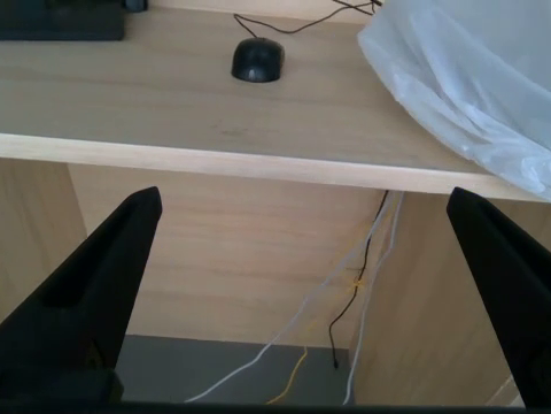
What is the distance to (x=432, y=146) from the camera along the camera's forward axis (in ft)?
0.899

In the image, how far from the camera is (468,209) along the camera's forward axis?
0.386 ft

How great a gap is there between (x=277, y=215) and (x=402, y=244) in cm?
27.7

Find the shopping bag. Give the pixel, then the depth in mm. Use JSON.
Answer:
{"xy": [510, 93], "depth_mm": 229}

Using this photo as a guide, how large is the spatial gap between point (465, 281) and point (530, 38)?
38.0 cm

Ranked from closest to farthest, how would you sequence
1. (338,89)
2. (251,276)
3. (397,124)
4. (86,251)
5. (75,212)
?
(86,251)
(397,124)
(338,89)
(75,212)
(251,276)

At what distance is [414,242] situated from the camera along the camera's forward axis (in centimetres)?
69.5

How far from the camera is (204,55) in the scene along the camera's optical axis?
42.5cm

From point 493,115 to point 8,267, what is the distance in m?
0.745

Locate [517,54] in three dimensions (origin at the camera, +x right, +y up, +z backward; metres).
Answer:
(0.151, 0.095, -0.228)

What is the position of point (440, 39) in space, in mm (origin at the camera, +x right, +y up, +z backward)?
(118, 120, -264)

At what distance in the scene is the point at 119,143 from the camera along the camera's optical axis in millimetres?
244

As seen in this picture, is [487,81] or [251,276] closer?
[487,81]

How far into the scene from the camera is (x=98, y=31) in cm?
43.8

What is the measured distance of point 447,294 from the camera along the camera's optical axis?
1.865 feet

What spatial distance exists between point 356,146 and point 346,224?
1.971 feet

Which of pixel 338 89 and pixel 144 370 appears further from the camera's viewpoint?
pixel 144 370

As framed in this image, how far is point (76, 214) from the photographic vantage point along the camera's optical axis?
0.824 metres
